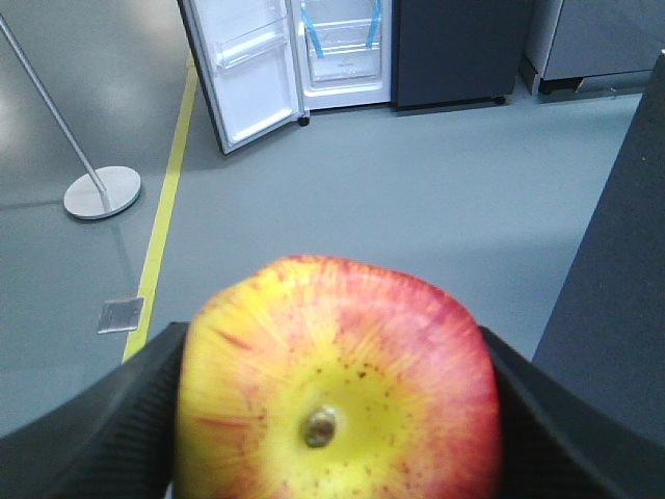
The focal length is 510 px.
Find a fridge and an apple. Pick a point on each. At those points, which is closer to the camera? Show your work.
Fridge: pixel (275, 59), depth ≈ 182.9 cm
Apple: pixel (338, 378), depth ≈ 9.1 cm
Comparison: 9.1 < 182.9
Closer: apple
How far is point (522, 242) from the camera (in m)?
1.574
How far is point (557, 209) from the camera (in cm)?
165.9
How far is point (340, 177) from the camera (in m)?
1.851
